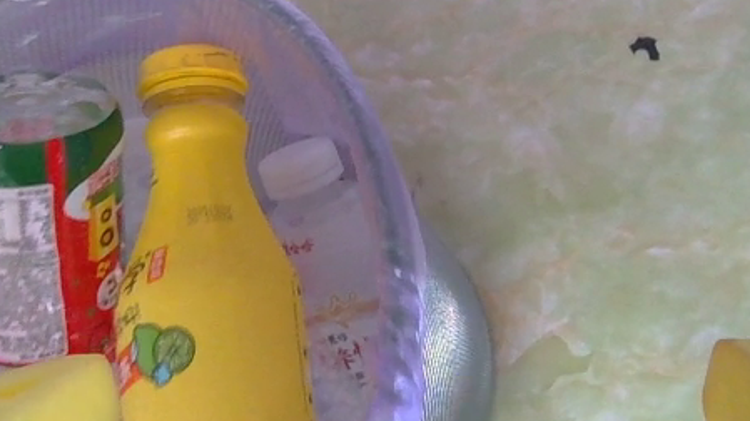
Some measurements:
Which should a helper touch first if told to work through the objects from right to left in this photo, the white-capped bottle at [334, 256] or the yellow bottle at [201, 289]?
the white-capped bottle
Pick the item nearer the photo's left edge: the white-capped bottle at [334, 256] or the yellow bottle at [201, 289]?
the yellow bottle
